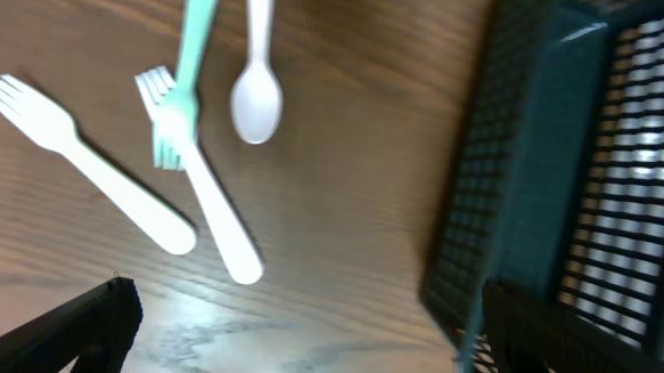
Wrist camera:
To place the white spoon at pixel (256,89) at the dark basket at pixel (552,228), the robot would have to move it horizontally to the right in the image.
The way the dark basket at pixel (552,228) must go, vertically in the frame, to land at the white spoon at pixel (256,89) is up.
